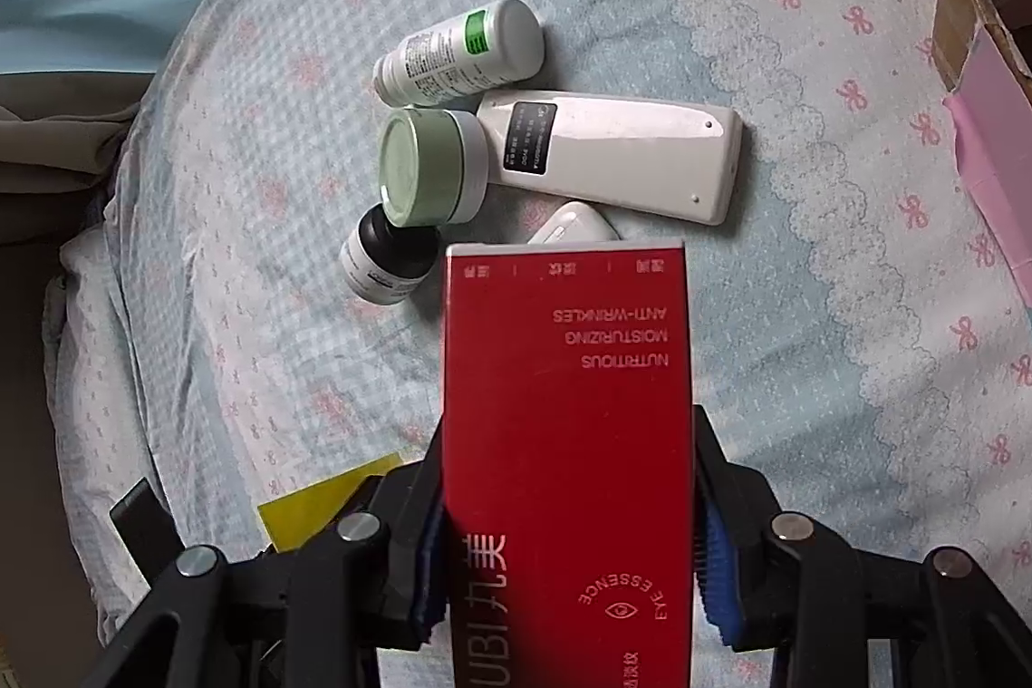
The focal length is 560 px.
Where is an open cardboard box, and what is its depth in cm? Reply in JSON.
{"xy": [1012, 205], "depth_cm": 17.5}
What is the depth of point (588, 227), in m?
0.302
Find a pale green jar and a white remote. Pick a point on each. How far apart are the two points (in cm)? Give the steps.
Pale green jar: pixel (429, 164), depth ≈ 30.6 cm
White remote: pixel (615, 153), depth ≈ 29.0 cm
Offset in the image plane ≈ 10.4 cm
Depth offset = 30.6 − 29.0 = 1.6 cm
Straight-line distance = √(offset in the image plane² + depth offset²) = √(10.4² + 1.6²) = 10.5 cm
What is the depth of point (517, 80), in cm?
31.6
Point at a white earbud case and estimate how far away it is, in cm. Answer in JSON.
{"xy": [573, 226], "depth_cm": 30.5}
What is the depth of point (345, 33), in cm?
43.2
